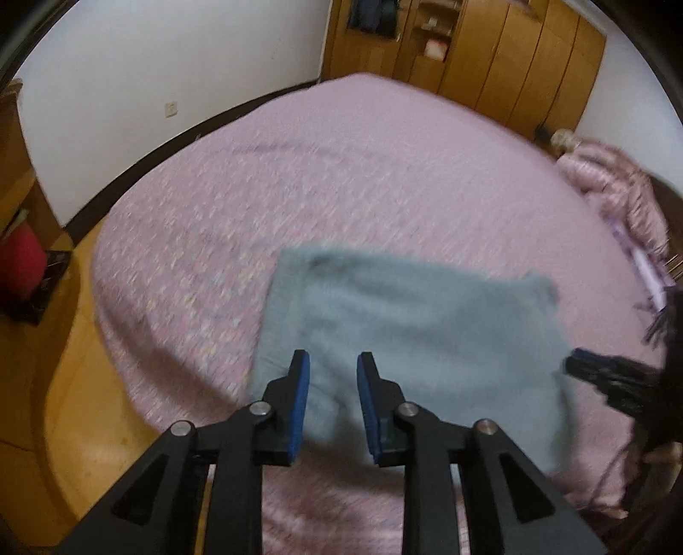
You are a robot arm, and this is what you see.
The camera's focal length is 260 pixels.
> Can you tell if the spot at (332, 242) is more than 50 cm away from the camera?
No
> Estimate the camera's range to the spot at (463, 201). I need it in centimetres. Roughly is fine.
30 cm
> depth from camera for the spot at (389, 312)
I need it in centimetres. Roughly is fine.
18 cm
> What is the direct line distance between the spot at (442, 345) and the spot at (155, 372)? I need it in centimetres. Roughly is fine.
23 cm
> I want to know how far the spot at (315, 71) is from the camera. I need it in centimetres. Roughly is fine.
208 cm
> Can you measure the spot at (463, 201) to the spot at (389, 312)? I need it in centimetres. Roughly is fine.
23 cm
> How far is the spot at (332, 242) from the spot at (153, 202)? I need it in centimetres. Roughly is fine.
20 cm
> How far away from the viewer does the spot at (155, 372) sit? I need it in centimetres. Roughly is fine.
17 cm
